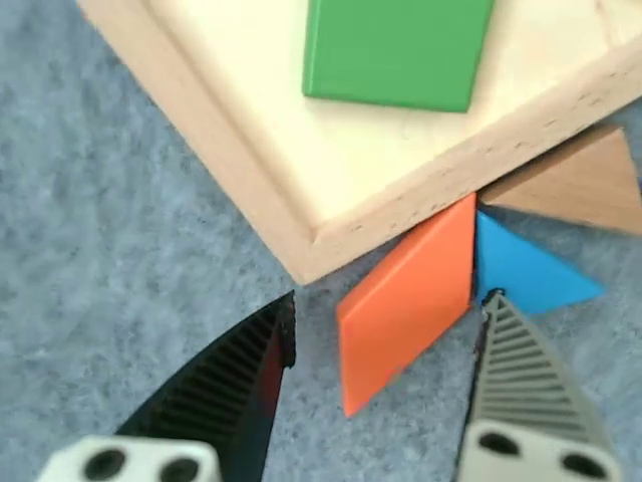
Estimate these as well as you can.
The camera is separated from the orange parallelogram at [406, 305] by 4.5 inches.
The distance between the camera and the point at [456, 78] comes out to 3.6 inches.
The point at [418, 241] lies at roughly 4.3 inches from the camera.
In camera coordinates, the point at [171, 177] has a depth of 4.2 inches.
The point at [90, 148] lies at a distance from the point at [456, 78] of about 3.2 inches.
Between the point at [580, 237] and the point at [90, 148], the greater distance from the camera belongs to the point at [580, 237].
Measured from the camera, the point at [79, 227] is 4.3 inches away.
